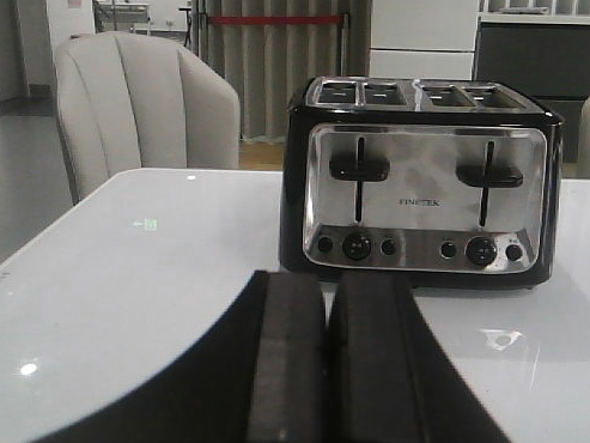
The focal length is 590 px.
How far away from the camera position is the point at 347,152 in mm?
519

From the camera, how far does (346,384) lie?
3.32 inches

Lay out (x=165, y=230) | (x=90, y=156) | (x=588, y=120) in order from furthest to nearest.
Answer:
(x=588, y=120)
(x=90, y=156)
(x=165, y=230)

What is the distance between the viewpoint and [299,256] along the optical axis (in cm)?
55.8

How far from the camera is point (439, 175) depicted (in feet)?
1.71

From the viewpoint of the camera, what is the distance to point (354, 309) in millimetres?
105

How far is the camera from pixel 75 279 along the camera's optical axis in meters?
0.59

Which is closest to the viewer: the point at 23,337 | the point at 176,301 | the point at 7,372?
the point at 7,372

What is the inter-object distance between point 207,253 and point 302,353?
564mm

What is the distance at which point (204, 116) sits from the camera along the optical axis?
5.327 ft

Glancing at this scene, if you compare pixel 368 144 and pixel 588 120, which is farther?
pixel 588 120

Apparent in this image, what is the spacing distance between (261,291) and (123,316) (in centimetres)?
44.2

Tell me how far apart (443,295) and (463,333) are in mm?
66

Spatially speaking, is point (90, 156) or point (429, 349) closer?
point (429, 349)

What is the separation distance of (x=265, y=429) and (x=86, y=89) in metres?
1.51

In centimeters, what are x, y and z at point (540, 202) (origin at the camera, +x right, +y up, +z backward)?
(22.1, 1.6, -51.8)

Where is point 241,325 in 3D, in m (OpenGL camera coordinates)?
(-0.009, -0.017, -0.101)

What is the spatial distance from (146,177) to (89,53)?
0.73 metres

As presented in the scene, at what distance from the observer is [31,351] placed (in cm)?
47.9

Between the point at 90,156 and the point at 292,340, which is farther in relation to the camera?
the point at 90,156

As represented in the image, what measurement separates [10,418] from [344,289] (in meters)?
0.37

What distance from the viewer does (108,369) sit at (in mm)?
455

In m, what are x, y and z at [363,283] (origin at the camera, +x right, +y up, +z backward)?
(0.013, -0.012, -0.115)
